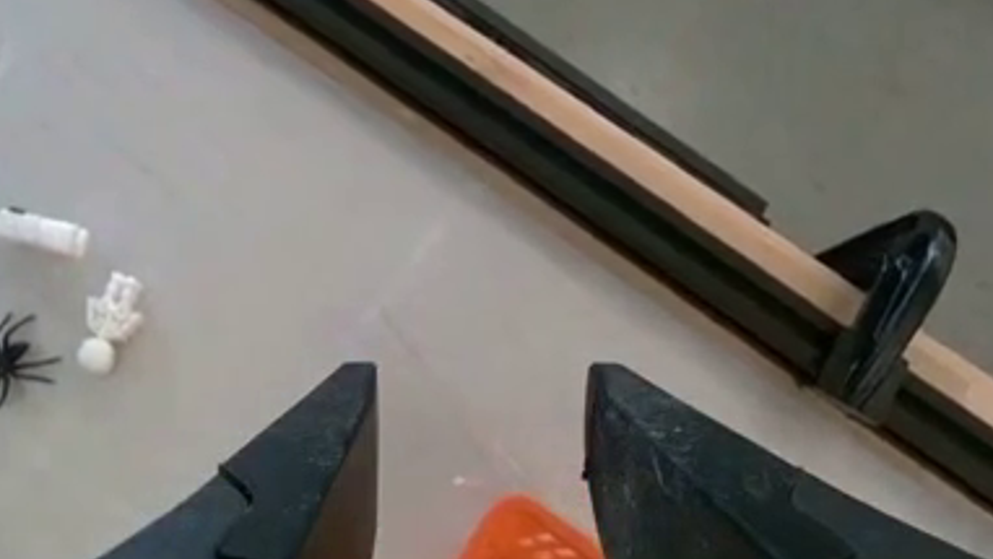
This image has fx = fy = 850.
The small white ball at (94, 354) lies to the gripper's left.
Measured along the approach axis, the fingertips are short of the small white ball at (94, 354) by 6.7 inches.
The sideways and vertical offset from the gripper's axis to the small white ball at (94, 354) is 4.9 inches to the left and 3.0 inches down.
